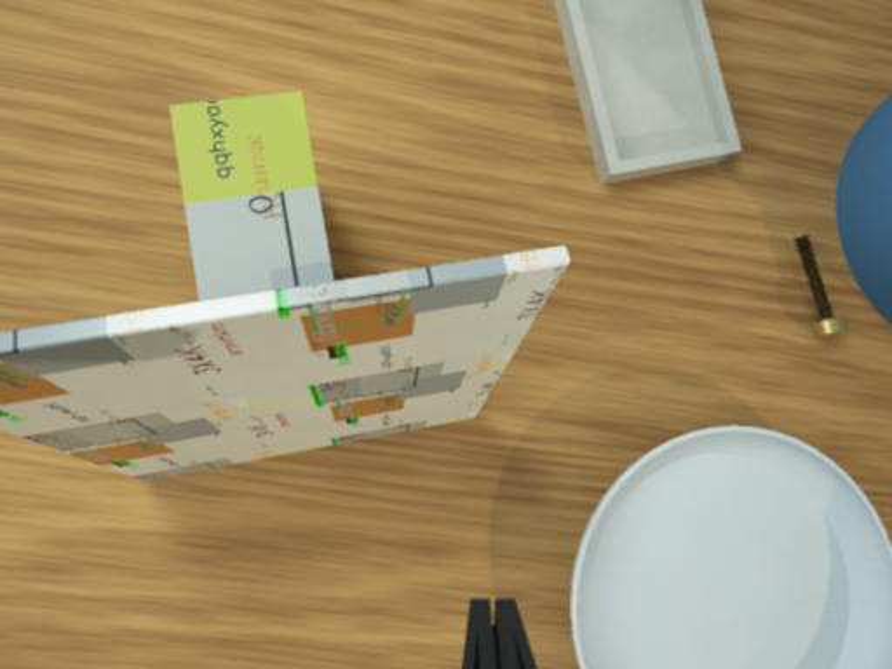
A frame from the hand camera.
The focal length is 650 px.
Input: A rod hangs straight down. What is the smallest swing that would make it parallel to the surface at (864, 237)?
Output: 12 deg
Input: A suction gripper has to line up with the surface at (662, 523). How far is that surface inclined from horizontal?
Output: 0 deg
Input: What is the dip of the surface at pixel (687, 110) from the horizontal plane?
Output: 0 deg
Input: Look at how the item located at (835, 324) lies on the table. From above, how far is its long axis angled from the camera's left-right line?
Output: 75 deg
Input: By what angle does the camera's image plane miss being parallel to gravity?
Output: 80 deg
